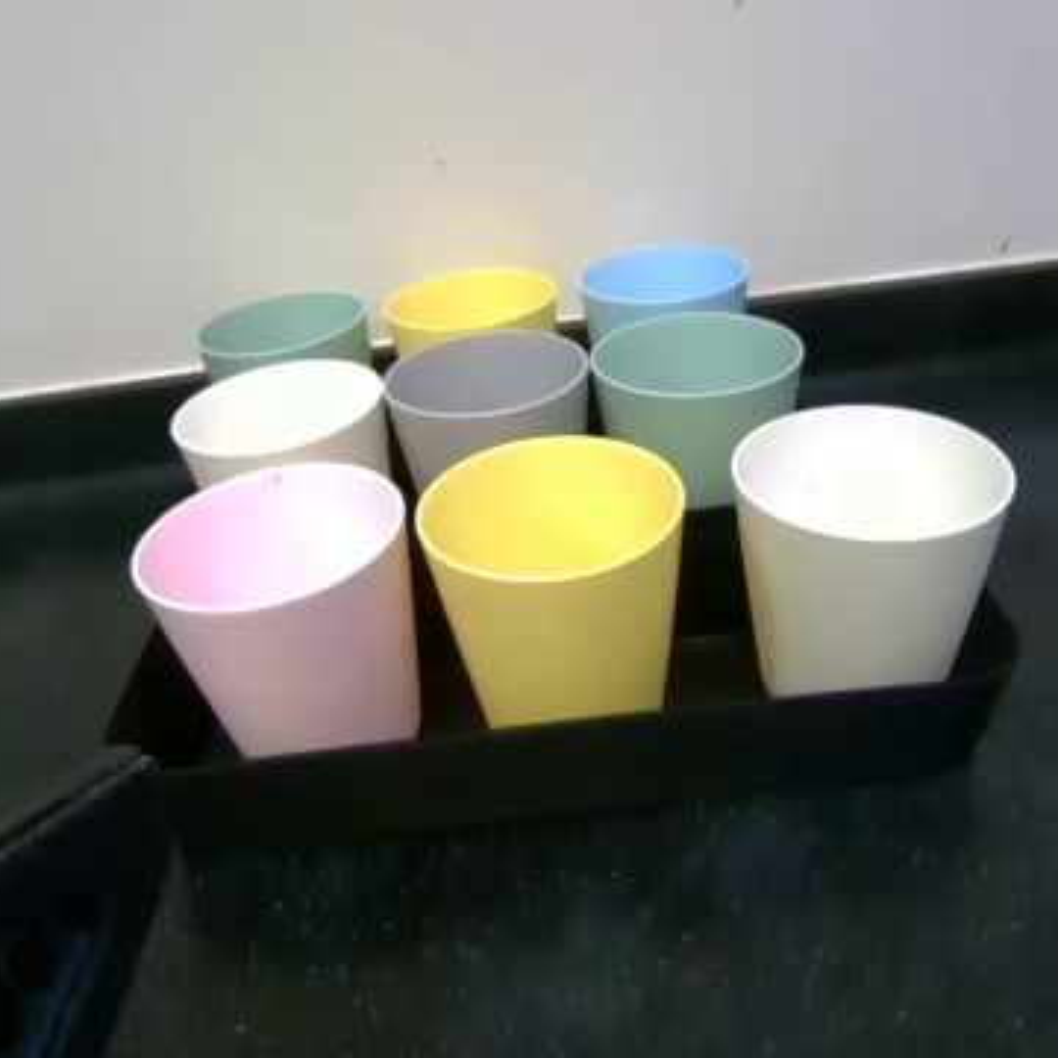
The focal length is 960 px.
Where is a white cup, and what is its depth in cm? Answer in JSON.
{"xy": [877, 545], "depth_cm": 23.6}
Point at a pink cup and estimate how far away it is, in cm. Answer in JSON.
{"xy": [283, 606], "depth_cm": 23.6}
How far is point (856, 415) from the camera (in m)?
0.283
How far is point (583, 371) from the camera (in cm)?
34.0
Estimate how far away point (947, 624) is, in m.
0.257
